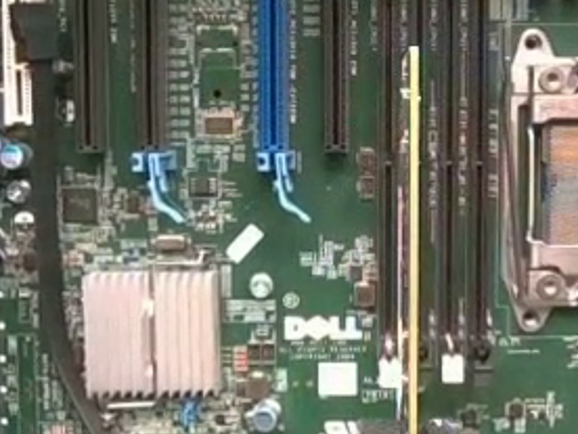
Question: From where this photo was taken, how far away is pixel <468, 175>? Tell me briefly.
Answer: In camera coordinates, pixel <468, 175> has a depth of 27.6 centimetres.

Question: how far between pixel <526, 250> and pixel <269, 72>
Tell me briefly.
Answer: The distance separating pixel <526, 250> and pixel <269, 72> is roughly 10.6 centimetres.

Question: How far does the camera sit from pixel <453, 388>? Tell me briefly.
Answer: From where the picture was taken, pixel <453, 388> is about 28.6 centimetres away.

